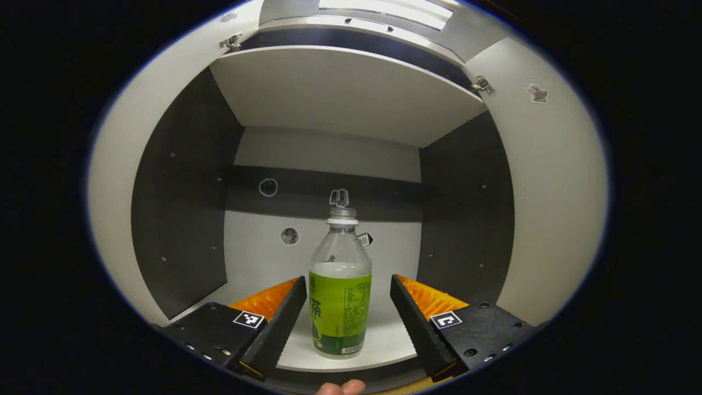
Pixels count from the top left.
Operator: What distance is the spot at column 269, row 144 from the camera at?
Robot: The camera is 36.1 cm from the spot at column 269, row 144.
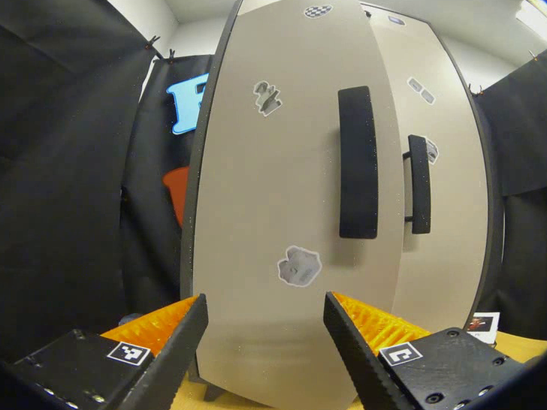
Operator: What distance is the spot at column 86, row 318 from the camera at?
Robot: The camera is 55.4 cm from the spot at column 86, row 318.
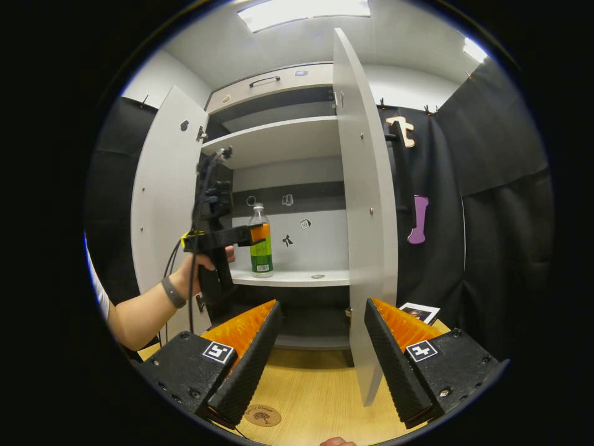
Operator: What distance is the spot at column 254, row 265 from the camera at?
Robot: The camera is 53.1 cm from the spot at column 254, row 265.
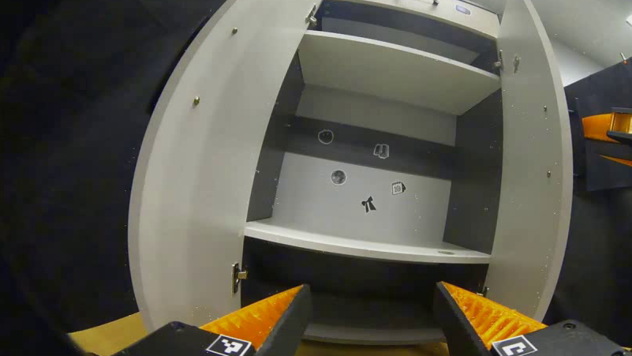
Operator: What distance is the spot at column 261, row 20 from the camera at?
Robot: The camera is 27.3 cm from the spot at column 261, row 20.
